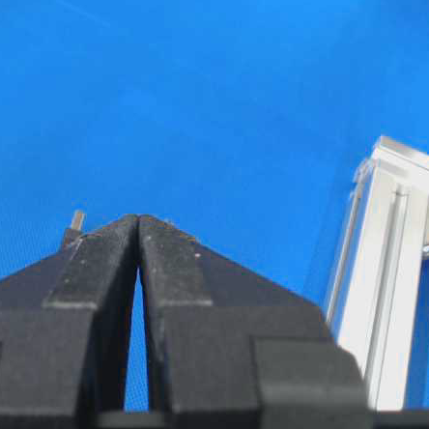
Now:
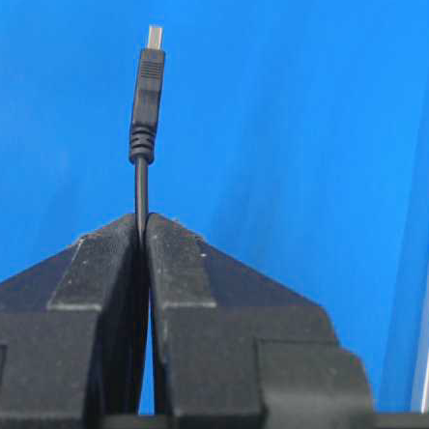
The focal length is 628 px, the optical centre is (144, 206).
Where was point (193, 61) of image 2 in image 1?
[118, 196]
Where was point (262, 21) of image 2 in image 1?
[183, 175]
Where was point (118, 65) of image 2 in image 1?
[51, 187]
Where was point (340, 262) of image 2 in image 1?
hidden
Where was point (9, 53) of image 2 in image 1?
out of view
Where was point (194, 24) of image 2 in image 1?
[124, 166]
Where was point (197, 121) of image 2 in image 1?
hidden
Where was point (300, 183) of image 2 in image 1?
hidden
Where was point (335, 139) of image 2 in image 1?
hidden
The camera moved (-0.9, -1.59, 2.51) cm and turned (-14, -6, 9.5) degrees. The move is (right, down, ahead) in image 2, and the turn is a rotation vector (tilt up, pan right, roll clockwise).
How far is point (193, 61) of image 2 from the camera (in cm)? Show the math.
Match in image 1: (118, 196)
Lens distortion: small
Without the rotation = (118, 196) rotated by (14, 6, -9.5) degrees = (170, 38)
Disparity in x = 170 - 193 = -23 px
Pixels from centre = 170 - 144 = 26 px
Depth = (focal length × move right - pixels from centre × move ahead) / disparity = (628 × (-0.9) - 26 × 2.51) / (-23) = (-565.2 - 65.26) / (-23) = -630.46 / (-23) = 27.4 cm
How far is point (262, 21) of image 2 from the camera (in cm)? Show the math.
Match in image 1: (183, 175)
Lens distortion: small
Without the rotation = (183, 175) rotated by (14, 6, -9.5) degrees = (234, 3)
Disparity in x = 234 - 262 = -28 px
Pixels from centre = 234 - 144 = 90 px
Depth = (focal length × move right - pixels from centre × move ahead) / disparity = (628 × (-0.9) - 90 × 2.51) / (-28) = (-565.2 - 225.9) / (-28) = -791.1 / (-28) = 28.3 cm
